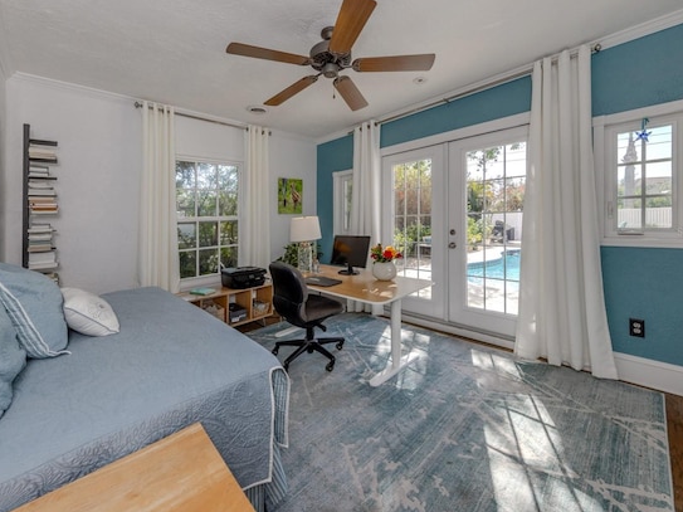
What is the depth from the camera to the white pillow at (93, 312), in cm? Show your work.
Opposite edges: (64, 314), (116, 314)
Actual span parallel to the image plane ≈ 25.0 cm
Span in pixels = 116 − 64 = 52 px
Focal length ≈ 310 px
Distance from the camera = focal length × actual span ÷ span in pixels = 310 × 25.0 ÷ 52 = 149.0 cm
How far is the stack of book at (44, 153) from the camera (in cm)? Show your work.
Opposite edges: (28, 152), (57, 152)
Actual span parallel to the image plane ≈ 24.0 cm
Span in pixels = 57 − 28 = 29 px
Distance from the camera = focal length × actual span ÷ span in pixels = 310 × 24.0 ÷ 29 = 256.6 cm
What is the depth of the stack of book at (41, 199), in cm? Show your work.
Opposite edges: (43, 179), (43, 215)
Actual span parallel to the image plane ≈ 29.9 cm
Span in pixels = 215 − 179 = 36 px
Distance from the camera = focal length × actual span ÷ span in pixels = 310 × 29.9 ÷ 36 = 257.5 cm
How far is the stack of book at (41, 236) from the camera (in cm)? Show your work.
Opposite edges: (41, 223), (41, 251)
Actual span parallel to the image plane ≈ 23.5 cm
Span in pixels = 251 − 223 = 28 px
Distance from the camera = focal length × actual span ÷ span in pixels = 310 × 23.5 ÷ 28 = 260.2 cm
